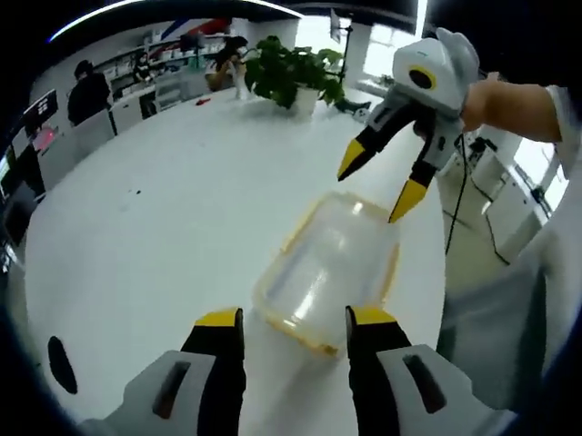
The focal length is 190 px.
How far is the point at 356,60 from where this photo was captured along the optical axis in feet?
11.12

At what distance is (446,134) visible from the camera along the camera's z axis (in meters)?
0.13

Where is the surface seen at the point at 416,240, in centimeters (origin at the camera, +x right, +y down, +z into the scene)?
(21.8, 3.9, 30.1)

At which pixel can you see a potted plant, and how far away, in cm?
(291, 73), 47.0 cm

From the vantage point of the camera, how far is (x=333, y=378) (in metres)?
0.15

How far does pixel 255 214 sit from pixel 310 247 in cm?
9.9

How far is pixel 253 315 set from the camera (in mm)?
197

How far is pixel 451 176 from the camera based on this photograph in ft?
7.46

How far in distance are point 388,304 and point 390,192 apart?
0.25m

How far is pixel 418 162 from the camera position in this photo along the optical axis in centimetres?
15.5

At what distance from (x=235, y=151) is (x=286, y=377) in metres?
0.45

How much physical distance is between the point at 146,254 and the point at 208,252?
0.345ft

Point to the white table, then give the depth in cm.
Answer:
[164,218], 27.0 cm

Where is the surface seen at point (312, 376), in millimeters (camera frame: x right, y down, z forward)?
(18, 169, 155)

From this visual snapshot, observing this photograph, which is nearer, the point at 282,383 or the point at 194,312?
the point at 282,383

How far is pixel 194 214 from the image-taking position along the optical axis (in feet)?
0.93

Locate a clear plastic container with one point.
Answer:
(327, 268)

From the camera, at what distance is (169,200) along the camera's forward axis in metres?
0.30

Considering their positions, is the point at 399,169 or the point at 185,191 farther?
the point at 399,169
